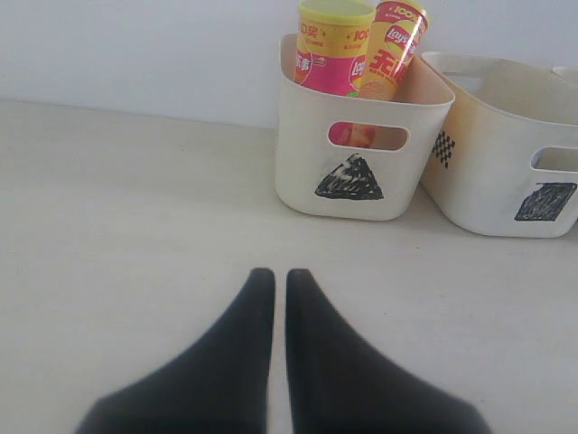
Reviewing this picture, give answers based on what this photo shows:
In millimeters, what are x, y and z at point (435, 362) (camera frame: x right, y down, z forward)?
(115, 128, 347)

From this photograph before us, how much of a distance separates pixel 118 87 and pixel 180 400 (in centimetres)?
66.8

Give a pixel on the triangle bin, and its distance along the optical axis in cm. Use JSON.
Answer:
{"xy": [312, 127], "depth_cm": 43.0}

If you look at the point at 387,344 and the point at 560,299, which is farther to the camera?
the point at 560,299

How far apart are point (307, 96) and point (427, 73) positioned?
19.8 cm

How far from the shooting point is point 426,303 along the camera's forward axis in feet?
1.313

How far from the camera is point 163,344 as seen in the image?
0.331m

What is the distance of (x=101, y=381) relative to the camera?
0.989ft

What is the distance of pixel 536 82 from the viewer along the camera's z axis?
610 mm

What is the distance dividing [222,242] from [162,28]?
1.113 ft

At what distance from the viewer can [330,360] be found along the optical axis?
69 mm

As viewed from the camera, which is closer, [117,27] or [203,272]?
[203,272]

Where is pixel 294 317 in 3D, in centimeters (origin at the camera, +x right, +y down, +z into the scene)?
(0.2, 2.4, 8.8)

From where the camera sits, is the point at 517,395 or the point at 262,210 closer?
the point at 517,395

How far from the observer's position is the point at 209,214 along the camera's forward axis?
0.478 meters

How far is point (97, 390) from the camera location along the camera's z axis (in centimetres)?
29.6

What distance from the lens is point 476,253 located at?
0.475m

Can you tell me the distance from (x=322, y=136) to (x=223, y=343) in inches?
14.48
